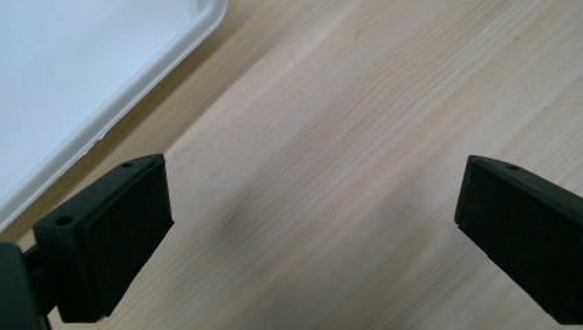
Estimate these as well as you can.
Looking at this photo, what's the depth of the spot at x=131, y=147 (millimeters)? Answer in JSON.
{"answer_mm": 127}
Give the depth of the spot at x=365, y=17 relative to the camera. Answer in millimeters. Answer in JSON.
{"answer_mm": 129}
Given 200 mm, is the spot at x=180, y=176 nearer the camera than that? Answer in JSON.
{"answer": true}
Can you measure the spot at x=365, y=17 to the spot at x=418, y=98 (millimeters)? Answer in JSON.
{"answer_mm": 43}
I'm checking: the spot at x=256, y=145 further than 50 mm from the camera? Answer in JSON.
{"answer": true}
